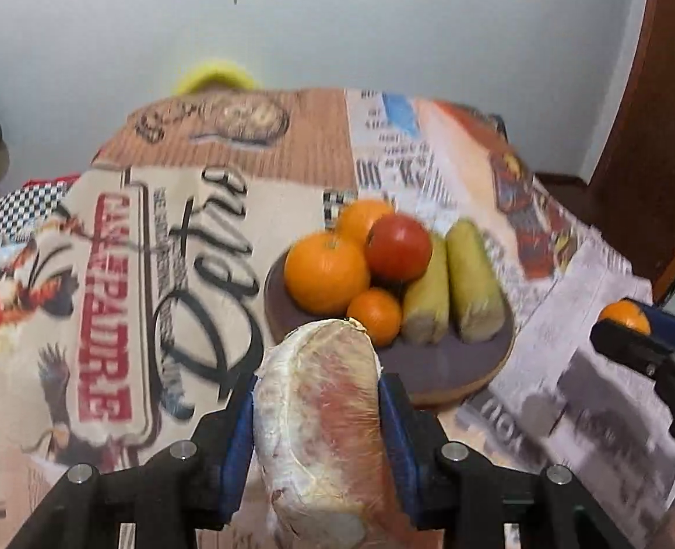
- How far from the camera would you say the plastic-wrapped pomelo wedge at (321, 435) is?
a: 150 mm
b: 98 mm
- b
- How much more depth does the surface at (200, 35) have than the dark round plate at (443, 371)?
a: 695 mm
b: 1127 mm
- a
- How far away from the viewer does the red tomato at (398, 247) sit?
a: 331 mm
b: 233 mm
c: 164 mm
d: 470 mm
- b
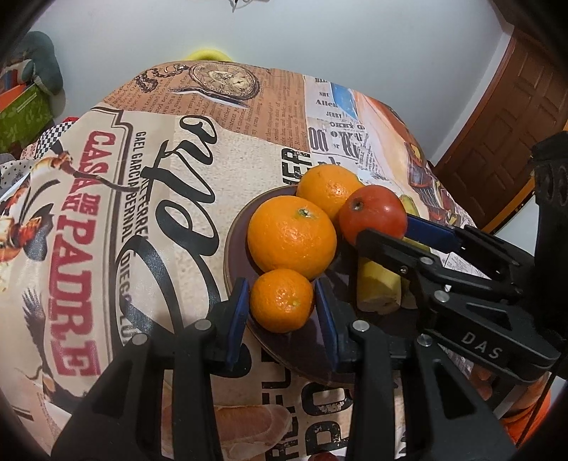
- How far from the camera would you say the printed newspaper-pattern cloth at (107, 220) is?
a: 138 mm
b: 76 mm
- a
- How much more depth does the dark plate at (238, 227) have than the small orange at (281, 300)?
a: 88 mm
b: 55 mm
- b
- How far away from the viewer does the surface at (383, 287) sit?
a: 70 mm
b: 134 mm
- b
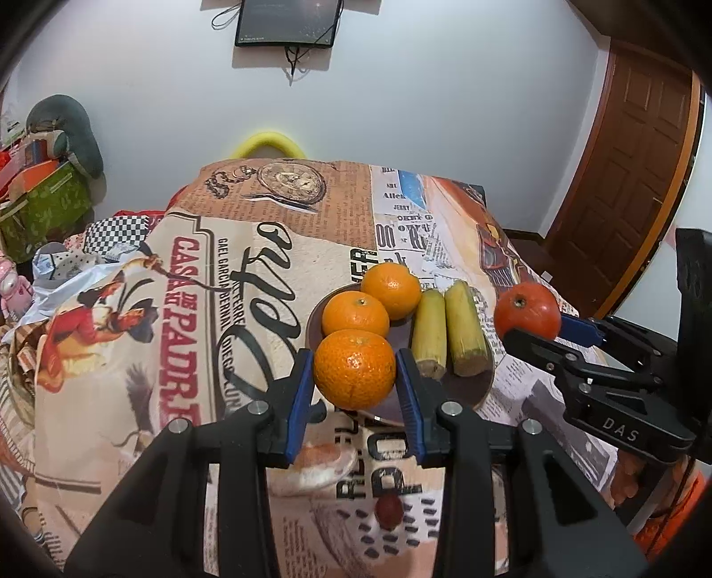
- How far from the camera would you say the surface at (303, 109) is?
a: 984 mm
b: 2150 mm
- a
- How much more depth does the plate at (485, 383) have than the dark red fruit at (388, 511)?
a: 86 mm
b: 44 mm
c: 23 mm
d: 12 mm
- a
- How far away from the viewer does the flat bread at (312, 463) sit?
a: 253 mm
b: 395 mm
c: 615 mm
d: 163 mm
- d
